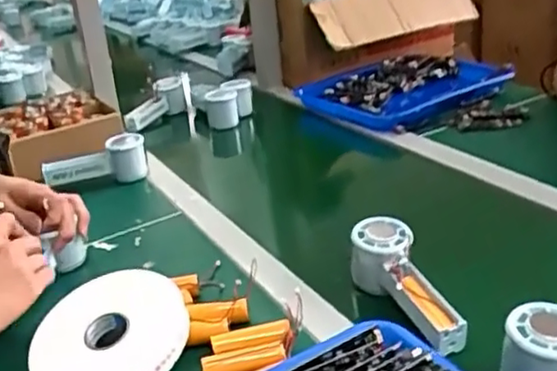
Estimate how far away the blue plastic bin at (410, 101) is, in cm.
115.2
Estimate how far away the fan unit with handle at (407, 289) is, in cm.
59.9
